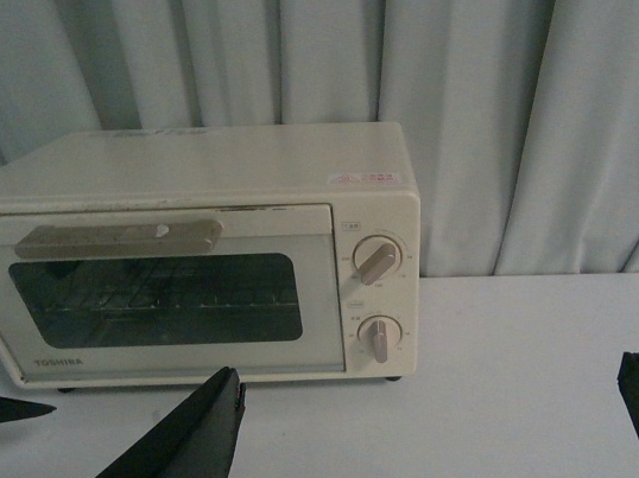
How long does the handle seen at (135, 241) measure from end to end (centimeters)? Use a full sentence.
The span of the handle seen at (135, 241) along its longest direction is 13.1 cm.
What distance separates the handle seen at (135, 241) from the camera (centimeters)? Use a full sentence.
From the viewpoint of this photo, the handle seen at (135, 241) is 31.1 cm away.
